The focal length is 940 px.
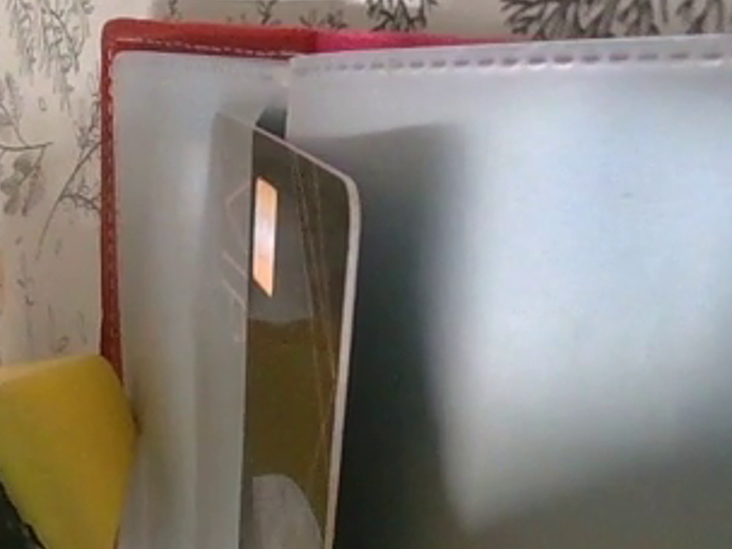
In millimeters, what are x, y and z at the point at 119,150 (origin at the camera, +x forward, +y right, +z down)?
(152, -40, -20)

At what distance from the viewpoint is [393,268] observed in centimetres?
9.3

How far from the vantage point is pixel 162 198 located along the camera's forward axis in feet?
0.459

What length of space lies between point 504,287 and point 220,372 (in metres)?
0.053

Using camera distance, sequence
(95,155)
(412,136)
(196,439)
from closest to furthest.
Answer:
(412,136)
(196,439)
(95,155)

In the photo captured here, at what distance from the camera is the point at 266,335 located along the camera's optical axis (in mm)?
107

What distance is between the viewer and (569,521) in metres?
0.078

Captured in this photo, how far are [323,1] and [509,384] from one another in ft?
0.193

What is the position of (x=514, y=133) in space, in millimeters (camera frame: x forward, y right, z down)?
(81, 12, -12)

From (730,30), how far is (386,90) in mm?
32

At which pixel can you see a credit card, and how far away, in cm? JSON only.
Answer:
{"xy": [297, 376], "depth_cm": 9.7}

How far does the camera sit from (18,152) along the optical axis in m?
0.226

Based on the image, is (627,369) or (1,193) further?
(1,193)

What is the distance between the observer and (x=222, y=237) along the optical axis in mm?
122

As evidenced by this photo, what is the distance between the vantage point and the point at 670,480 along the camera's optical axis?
7.1 centimetres

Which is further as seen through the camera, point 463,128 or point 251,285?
point 251,285

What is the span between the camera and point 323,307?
0.089m

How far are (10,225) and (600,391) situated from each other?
192 millimetres

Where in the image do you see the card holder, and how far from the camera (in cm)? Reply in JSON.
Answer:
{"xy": [605, 304], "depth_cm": 7.5}
